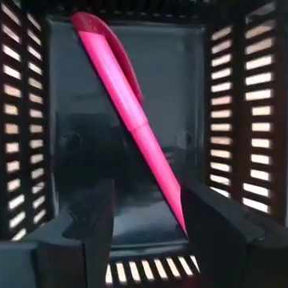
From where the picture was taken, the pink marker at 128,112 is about 13.2 cm away.
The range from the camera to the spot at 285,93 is 10.5 cm.
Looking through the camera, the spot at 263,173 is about 11.6 cm away.
